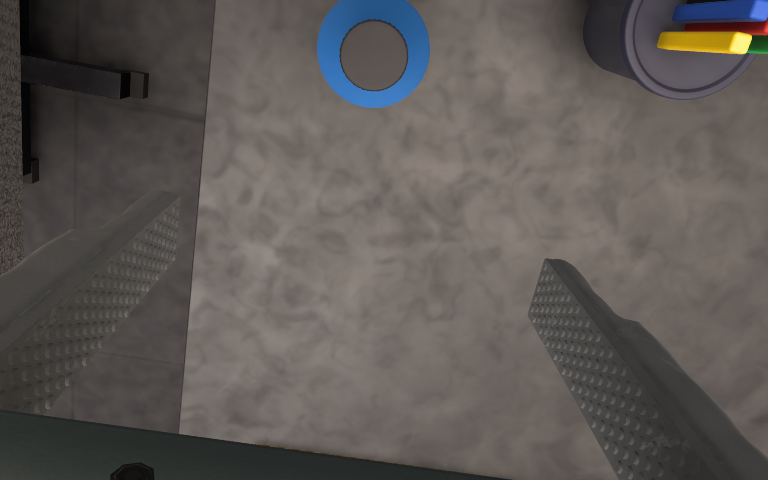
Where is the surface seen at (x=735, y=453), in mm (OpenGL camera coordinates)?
(68, -42, -113)

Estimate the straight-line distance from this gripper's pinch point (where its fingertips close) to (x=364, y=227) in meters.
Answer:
0.320

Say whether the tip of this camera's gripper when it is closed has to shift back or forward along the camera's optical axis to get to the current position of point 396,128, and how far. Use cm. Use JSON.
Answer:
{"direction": "forward", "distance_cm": 28.9}

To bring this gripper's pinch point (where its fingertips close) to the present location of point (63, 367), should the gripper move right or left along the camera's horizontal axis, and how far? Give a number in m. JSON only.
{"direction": "left", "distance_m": 0.062}

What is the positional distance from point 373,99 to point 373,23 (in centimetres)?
7.5

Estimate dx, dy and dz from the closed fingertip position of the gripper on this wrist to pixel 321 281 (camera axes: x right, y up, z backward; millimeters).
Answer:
(-51, -32, -336)

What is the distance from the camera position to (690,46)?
335mm

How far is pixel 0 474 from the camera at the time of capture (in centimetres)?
6.4

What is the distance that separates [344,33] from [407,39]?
0.034 metres

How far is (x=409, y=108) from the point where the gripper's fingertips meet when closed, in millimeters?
309

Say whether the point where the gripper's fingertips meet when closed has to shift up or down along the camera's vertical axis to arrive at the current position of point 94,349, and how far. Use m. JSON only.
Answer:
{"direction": "down", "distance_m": 0.021}

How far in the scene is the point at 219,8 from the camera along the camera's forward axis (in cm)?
46.3

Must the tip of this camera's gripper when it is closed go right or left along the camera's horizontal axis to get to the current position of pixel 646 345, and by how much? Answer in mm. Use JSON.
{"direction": "right", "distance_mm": 77}

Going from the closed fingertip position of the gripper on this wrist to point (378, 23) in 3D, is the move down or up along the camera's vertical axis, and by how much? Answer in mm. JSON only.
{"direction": "up", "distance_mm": 104}

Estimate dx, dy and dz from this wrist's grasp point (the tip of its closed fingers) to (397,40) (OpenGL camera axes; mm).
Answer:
(14, 97, -57)

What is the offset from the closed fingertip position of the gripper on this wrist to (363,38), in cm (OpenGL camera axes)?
(-0.1, 9.8, -5.6)

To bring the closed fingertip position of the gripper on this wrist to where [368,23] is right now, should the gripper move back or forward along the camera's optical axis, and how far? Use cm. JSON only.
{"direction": "forward", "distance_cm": 5.4}

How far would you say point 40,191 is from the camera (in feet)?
4.150

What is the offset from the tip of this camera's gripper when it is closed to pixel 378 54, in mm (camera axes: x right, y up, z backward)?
(5, 92, -59)
